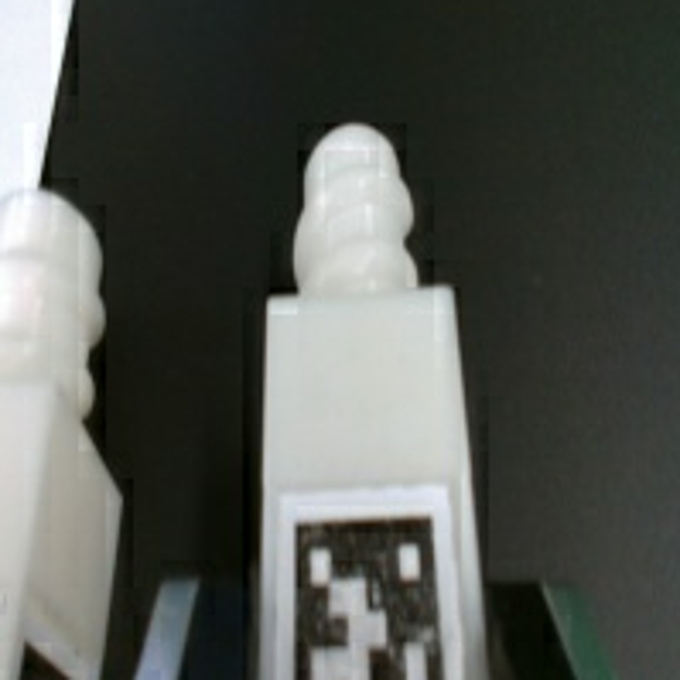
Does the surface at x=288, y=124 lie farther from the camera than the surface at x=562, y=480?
yes
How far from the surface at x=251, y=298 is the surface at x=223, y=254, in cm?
1.0 cm
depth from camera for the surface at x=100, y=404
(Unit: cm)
11.5 cm
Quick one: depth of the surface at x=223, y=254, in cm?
12.7 cm
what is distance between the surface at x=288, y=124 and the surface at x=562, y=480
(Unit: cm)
8.0 cm
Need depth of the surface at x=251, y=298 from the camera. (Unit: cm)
12.3 cm
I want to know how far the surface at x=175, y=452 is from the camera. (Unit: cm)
11.2 cm
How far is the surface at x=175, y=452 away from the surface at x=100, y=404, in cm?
1.8 cm
